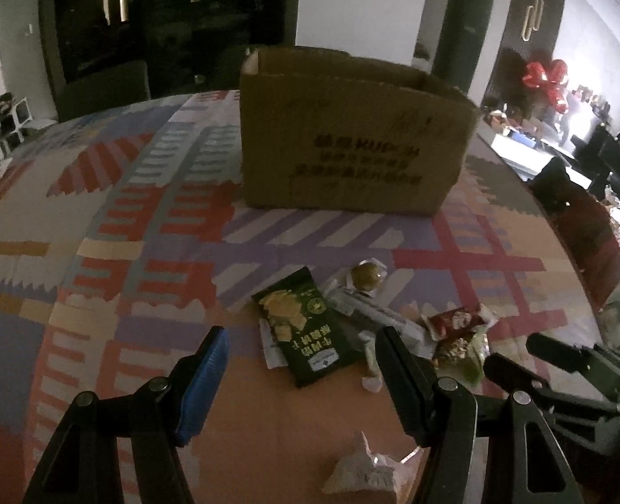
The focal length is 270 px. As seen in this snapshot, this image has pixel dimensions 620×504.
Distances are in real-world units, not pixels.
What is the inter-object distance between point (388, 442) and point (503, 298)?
20.7cm

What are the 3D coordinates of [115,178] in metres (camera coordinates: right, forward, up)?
(-0.289, 0.321, 0.113)

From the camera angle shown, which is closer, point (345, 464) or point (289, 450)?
point (345, 464)

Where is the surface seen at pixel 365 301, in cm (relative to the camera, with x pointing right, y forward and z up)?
(4.6, 22.0, -4.1)

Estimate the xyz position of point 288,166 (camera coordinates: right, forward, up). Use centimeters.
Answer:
(-2.1, 25.1, 8.2)

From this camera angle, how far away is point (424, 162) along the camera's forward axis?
0.249 metres

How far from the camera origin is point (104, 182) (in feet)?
1.030

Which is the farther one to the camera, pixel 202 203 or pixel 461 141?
pixel 202 203

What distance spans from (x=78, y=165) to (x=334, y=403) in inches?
21.47

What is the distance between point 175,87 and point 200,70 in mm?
190

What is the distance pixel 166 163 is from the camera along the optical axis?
346 mm

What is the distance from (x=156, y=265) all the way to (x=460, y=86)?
3.199 metres

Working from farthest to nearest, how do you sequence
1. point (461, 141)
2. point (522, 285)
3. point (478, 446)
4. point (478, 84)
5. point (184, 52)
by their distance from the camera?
point (478, 84)
point (184, 52)
point (522, 285)
point (461, 141)
point (478, 446)

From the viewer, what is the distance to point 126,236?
25.5 centimetres

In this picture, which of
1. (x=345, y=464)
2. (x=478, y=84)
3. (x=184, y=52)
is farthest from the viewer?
(x=478, y=84)

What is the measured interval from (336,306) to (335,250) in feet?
0.230

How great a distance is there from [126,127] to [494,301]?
692 mm

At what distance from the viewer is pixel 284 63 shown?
28.2cm

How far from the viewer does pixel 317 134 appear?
225 mm

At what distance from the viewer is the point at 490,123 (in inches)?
68.17

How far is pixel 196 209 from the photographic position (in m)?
0.289

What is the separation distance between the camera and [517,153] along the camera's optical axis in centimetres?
180.8

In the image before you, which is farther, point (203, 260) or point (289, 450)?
point (203, 260)
